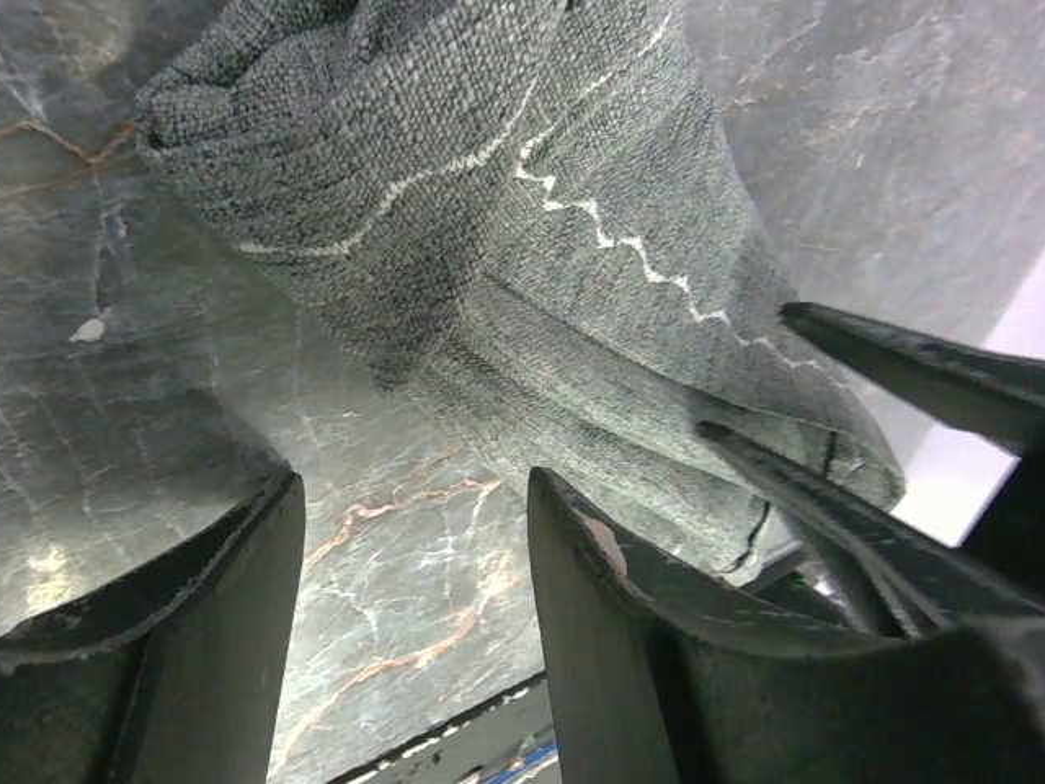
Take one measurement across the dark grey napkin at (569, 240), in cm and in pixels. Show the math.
Physical size: about 8.9 cm
Endpoints: (418, 402), (706, 96)
Apparent size = sqrt((706 - 418)^2 + (402 - 96)^2) = 420 px
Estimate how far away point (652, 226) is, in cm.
15.4
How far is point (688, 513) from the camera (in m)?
0.199
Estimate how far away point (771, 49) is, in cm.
18.7
